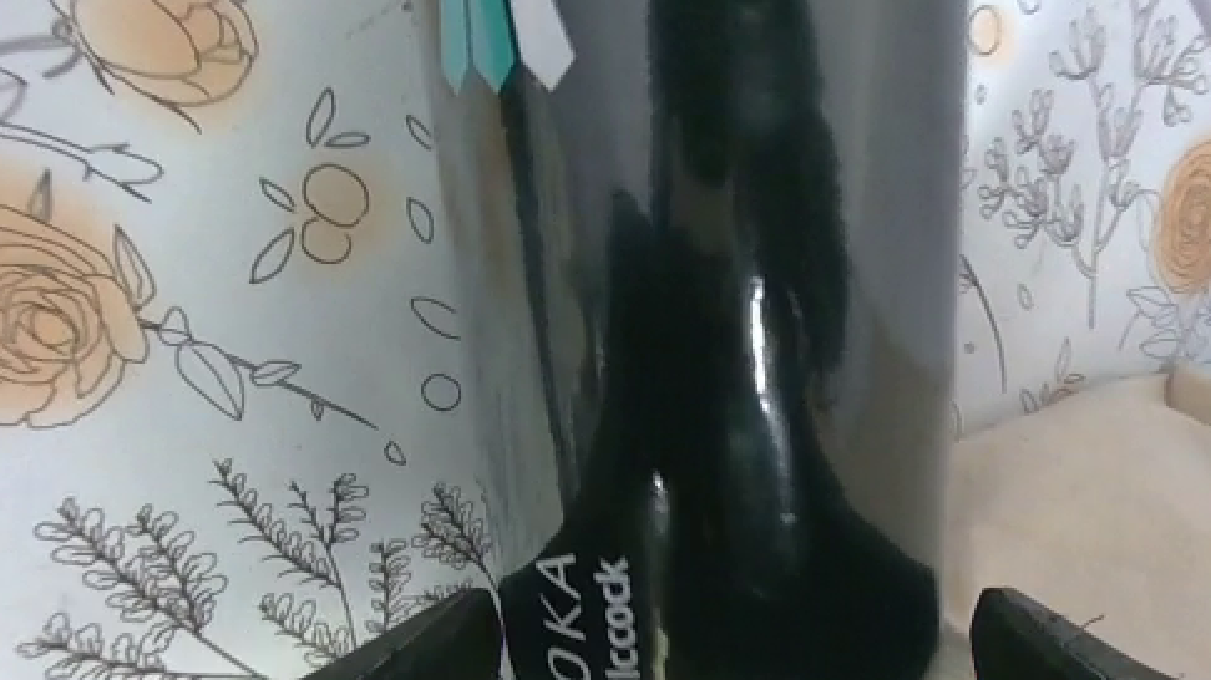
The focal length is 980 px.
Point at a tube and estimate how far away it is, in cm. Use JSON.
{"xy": [698, 73], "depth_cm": 9.4}
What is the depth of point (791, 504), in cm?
11.2
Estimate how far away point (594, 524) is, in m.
0.114
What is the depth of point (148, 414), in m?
0.128
